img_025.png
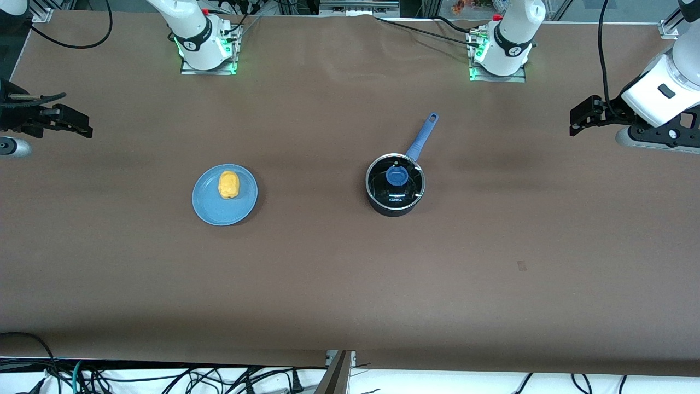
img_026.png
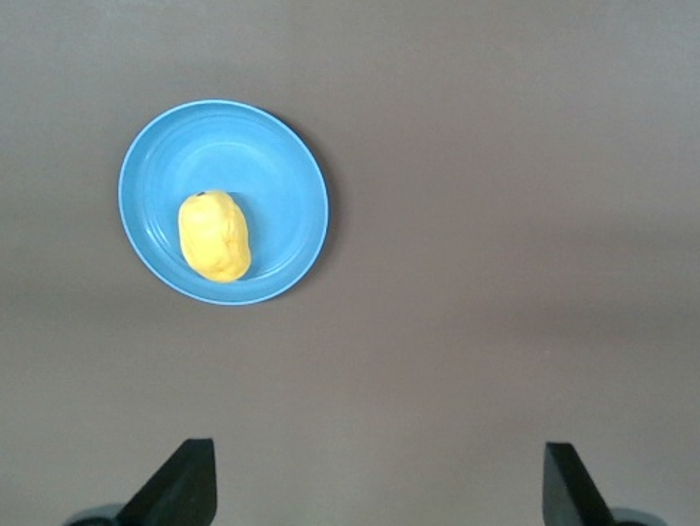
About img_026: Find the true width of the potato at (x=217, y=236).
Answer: About 2.4 inches.
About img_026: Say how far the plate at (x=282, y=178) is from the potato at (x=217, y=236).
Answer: Close to 3.3 inches.
